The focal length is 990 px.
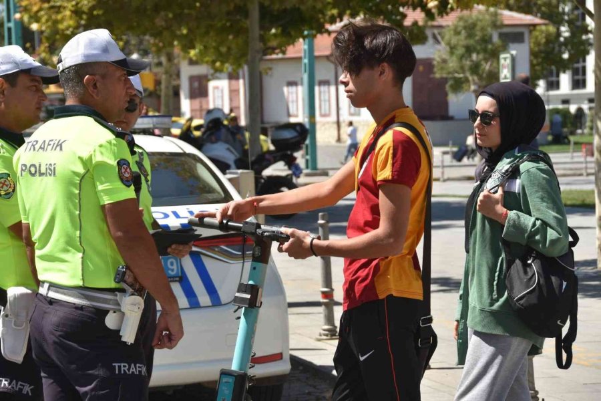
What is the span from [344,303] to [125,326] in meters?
0.83

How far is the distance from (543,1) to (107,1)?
40.9 meters

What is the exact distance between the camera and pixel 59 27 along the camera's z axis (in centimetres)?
1866

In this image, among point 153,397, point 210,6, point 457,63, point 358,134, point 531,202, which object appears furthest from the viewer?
point 358,134

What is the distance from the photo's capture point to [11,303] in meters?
3.81

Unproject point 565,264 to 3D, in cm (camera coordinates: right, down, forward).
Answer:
(103, 25, 383)

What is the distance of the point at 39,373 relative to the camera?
3932mm

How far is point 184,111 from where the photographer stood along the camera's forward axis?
211 ft

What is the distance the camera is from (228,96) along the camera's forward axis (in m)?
60.0

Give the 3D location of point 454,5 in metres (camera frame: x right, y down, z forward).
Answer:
(2.13, -2.70, 13.67)

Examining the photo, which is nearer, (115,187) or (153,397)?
(115,187)

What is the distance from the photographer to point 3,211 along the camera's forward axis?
3846mm

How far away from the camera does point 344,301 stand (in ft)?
11.9

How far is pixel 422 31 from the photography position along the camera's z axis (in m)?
17.3

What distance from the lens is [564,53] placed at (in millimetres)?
51750

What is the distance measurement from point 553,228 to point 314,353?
12.2 feet

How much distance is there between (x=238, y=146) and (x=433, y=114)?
3150cm

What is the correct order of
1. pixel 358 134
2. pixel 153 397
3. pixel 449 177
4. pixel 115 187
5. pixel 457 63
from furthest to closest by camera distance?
pixel 358 134 > pixel 457 63 > pixel 449 177 > pixel 153 397 > pixel 115 187

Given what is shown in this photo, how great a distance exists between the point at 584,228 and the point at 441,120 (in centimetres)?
3545

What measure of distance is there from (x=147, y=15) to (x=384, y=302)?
13664mm

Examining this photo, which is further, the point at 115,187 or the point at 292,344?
the point at 292,344

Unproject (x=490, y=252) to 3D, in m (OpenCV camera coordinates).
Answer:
(0.76, 0.21, 3.94)

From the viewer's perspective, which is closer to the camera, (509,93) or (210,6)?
(509,93)
